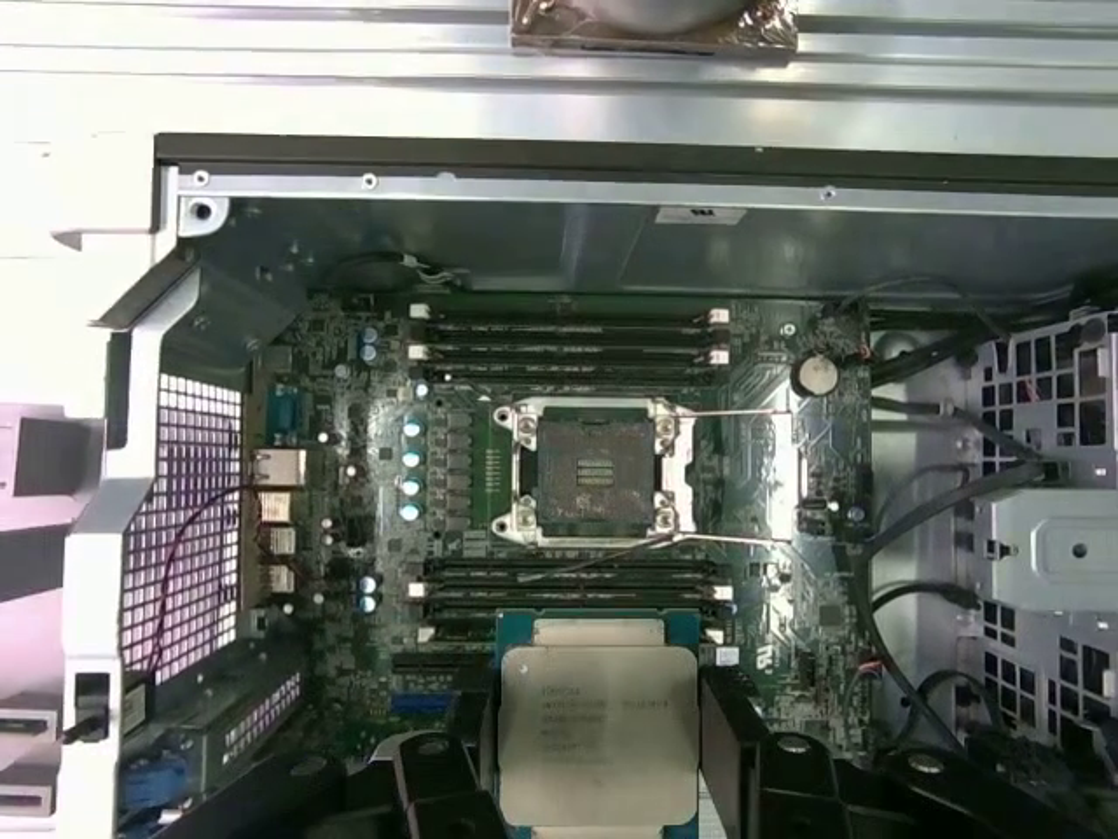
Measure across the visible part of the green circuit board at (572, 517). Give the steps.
Actual size ≈ 28.8 cm
Edge pixels: (294, 525), (863, 509)
Apparent size = sqrt((863 - 294)^2 + (525 - 509)^2) = 569 px
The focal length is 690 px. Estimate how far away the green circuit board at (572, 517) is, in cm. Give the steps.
Distance = focal length * actual size / apparent size = 690 * 28.8 / 569 = 34.9 cm
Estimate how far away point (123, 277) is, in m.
0.20
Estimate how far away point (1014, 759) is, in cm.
28.7
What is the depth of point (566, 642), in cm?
14.8
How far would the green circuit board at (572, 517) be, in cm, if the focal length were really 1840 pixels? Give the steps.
Distance = focal length * actual size / apparent size = 1840 * 28.8 / 569 = 93.1 cm
